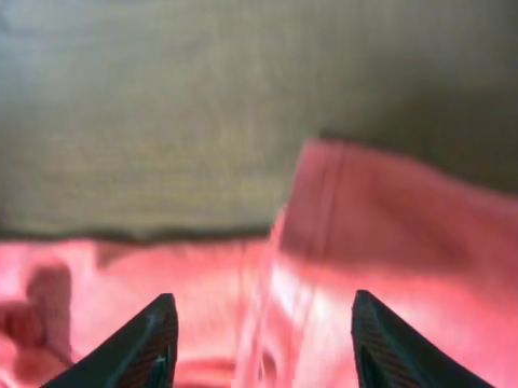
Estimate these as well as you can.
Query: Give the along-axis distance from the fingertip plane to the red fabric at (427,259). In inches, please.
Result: Approximately 1.8 inches
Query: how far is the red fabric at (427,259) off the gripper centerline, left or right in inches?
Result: Right by 2.6 inches
